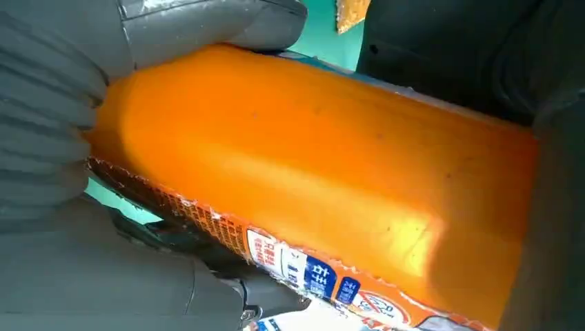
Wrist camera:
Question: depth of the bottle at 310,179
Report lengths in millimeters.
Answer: Close to 78 mm.

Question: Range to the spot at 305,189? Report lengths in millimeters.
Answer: 78 mm from the camera.

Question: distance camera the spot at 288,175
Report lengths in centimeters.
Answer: Estimated at 7.9 cm.

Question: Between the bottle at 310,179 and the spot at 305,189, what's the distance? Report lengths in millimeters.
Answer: ~3 mm

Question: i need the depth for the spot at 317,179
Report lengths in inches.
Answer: It's 3.1 in away.

